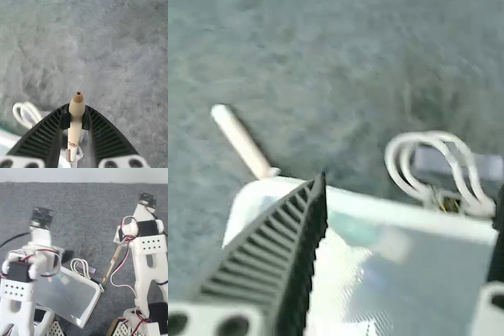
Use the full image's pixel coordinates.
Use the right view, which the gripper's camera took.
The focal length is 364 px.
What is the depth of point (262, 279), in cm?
8.3
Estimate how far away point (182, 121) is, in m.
0.27
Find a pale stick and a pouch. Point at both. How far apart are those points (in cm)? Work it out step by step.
Pale stick: at (242, 142), depth ≈ 26.0 cm
Pouch: at (415, 271), depth ≈ 25.2 cm
Difference in the image plane ≈ 15.1 cm
Depth difference = 26.0 - 25.2 = 0.8 cm
Distance = √(difference in the image plane² + depth difference²) = √(15.1² + 0.8²) = 15.1 cm
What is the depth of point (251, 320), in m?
0.07
